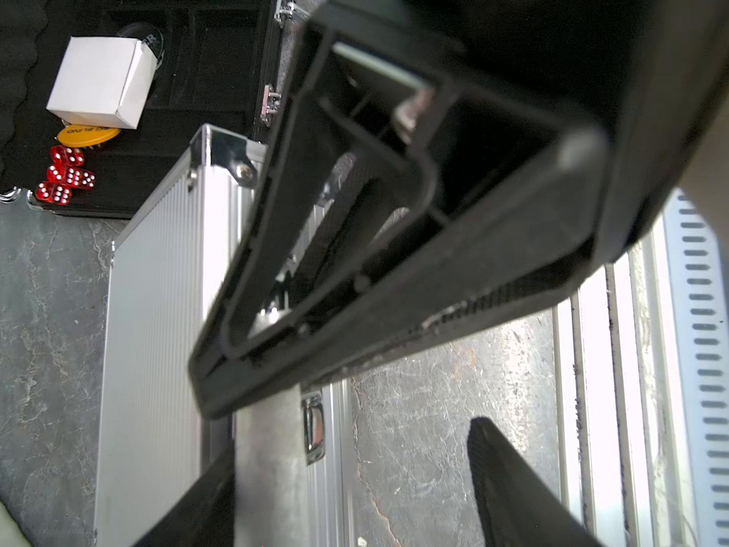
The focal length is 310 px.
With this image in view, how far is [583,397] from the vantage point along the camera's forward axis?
241 mm

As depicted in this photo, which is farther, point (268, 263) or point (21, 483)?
point (21, 483)

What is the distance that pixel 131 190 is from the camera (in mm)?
281

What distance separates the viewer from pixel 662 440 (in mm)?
230

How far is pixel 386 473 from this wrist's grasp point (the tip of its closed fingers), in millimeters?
185

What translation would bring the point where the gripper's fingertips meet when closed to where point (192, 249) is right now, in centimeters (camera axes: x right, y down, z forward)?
(-6.3, -5.6, 1.2)

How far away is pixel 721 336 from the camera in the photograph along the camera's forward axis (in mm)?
233

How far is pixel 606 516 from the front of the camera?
229 millimetres

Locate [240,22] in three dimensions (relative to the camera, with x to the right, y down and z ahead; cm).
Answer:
(-12.1, -23.0, 29.6)

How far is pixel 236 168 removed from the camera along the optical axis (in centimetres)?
11.3

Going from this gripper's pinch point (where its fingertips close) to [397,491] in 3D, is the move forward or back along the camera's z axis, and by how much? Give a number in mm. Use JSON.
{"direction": "forward", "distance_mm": 151}

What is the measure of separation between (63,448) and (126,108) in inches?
11.35

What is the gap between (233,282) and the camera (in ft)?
0.231

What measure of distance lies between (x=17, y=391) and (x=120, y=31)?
34.1 centimetres

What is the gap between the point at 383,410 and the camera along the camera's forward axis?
0.838 ft

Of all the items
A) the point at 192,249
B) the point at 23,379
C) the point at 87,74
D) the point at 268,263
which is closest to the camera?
the point at 268,263

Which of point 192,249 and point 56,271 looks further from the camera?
point 56,271

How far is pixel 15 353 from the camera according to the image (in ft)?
0.982

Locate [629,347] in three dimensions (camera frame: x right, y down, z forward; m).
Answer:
(0.211, 0.055, 0.240)

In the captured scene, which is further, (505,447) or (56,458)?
(56,458)

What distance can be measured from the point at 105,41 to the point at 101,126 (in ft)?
0.229

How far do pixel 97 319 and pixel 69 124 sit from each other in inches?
6.75

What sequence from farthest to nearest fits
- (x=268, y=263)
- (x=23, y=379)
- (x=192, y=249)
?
(x=23, y=379), (x=192, y=249), (x=268, y=263)

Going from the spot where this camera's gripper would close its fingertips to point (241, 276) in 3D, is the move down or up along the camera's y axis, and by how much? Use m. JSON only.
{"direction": "up", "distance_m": 0.047}

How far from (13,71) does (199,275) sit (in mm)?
339

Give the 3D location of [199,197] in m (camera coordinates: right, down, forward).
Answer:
(-0.057, -0.025, 0.107)

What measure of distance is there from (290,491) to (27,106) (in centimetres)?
39.8
